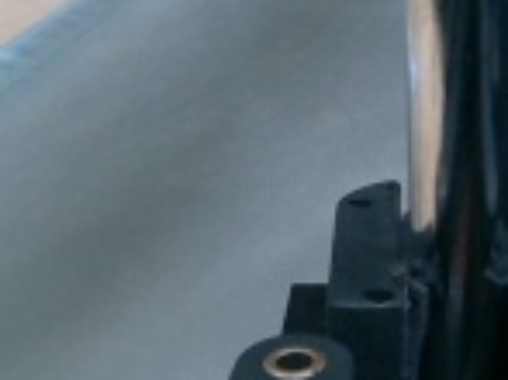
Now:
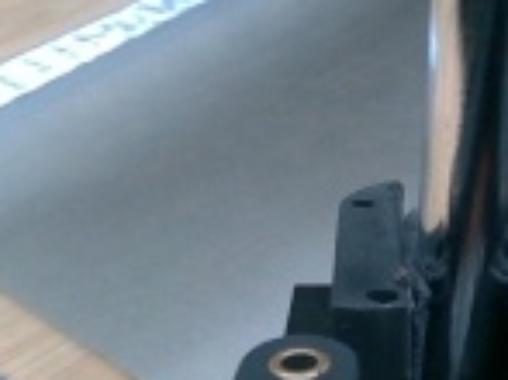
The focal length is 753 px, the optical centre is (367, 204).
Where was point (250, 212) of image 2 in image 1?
[73, 307]
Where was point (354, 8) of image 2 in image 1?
[229, 63]
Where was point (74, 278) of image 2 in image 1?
out of view
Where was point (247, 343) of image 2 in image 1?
out of view
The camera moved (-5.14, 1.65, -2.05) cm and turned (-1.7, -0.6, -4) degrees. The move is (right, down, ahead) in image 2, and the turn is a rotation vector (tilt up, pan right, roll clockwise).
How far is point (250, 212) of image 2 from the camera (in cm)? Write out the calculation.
Match in image 1: (73, 307)
Lens distortion: small
Corrected for the turn = (73, 307) rotated by (1.7, 0.6, 4) degrees = (77, 264)
Disparity in x = 77 - 250 = -173 px
Pixels from centre = 77 - 367 = -290 px
Depth = (focal length · move right - pixels from centre · move ahead) / disparity = (753 · (-5.14) - (-290) · (-2.05)) / (-173) = (-3870.42 - 594.5) / (-173) = -4464.92 / (-173) = 25.8 cm
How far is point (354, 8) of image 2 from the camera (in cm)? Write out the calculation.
Match in image 1: (229, 63)
Lens distortion: small
Corrected for the turn = (229, 63) rotated by (1.7, 0.6, 4) degrees = (247, 31)
Disparity in x = 247 - 354 = -107 px
Pixels from centre = 247 - 367 = -120 px
Depth = (focal length · move right - pixels from centre · move ahead) / disparity = (753 · (-5.14) - (-120) · (-2.05)) / (-107) = (-3870.42 - 246) / (-107) = -4116.42 / (-107) = 38.5 cm
